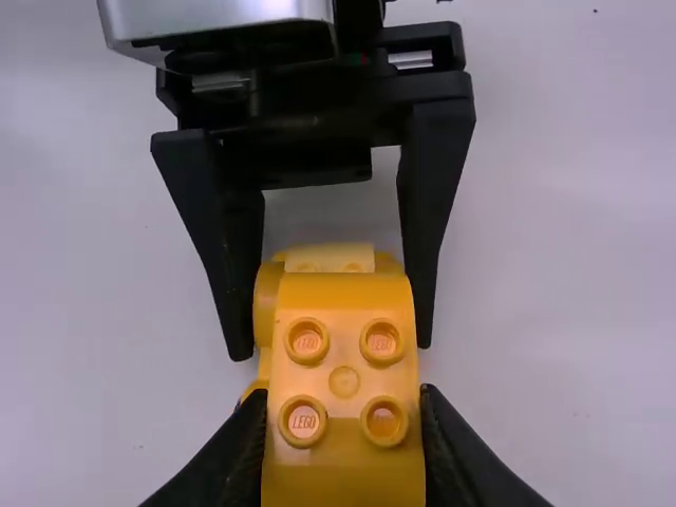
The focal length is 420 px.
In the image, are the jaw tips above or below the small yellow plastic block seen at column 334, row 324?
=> The jaw tips appear below the small yellow plastic block seen at column 334, row 324 in the image.
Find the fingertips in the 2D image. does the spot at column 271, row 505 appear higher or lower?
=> The spot at column 271, row 505 is lower in the 2D image.
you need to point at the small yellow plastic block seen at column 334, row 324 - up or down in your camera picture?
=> Should be up.
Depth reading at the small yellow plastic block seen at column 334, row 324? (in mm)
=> Its depth is about 92 mm.
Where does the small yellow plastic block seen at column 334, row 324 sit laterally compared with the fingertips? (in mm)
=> Maybe 2 mm left.
